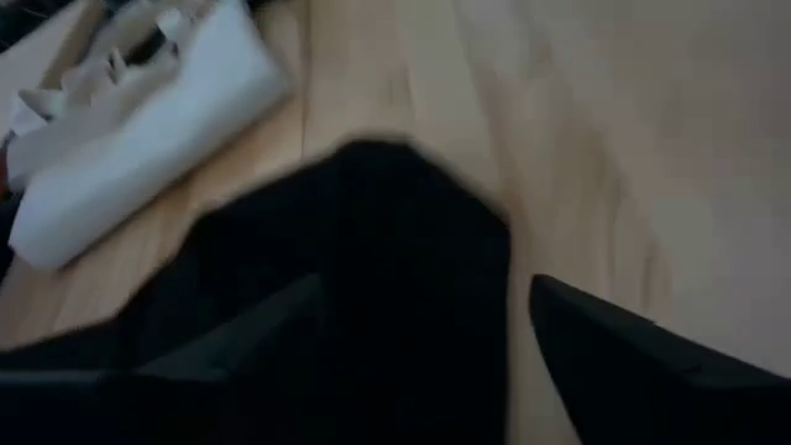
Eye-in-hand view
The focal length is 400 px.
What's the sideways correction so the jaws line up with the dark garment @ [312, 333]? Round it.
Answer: 0.03 metres to the left
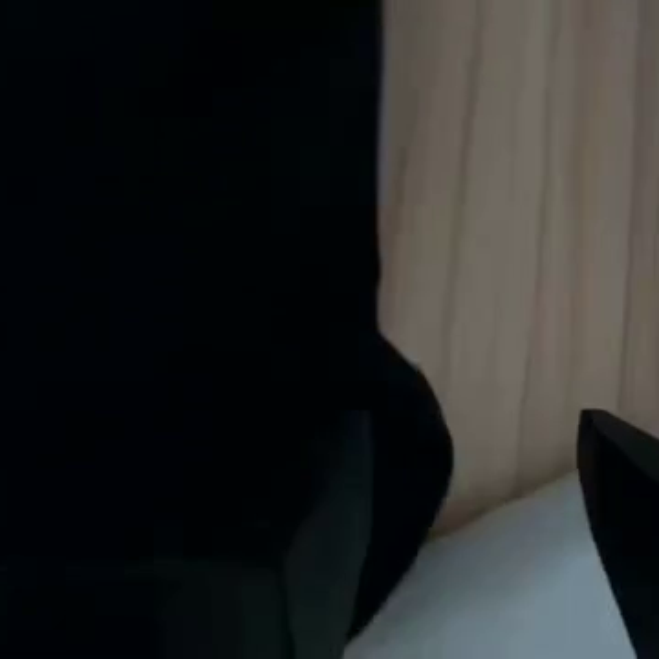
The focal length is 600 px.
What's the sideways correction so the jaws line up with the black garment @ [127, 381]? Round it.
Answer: 0.08 metres to the left
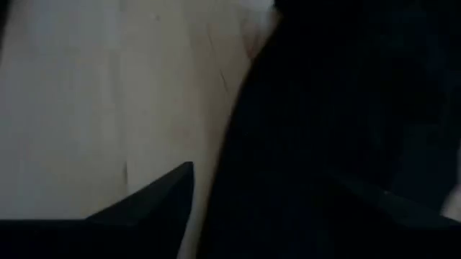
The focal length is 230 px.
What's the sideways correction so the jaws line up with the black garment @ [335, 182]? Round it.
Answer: 0.03 metres to the right
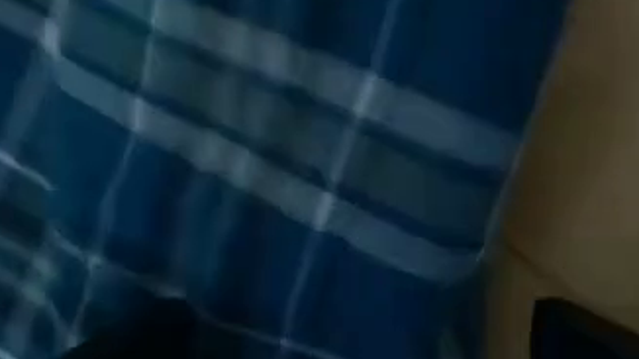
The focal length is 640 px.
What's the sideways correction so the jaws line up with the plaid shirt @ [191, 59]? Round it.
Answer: 0.03 metres to the left
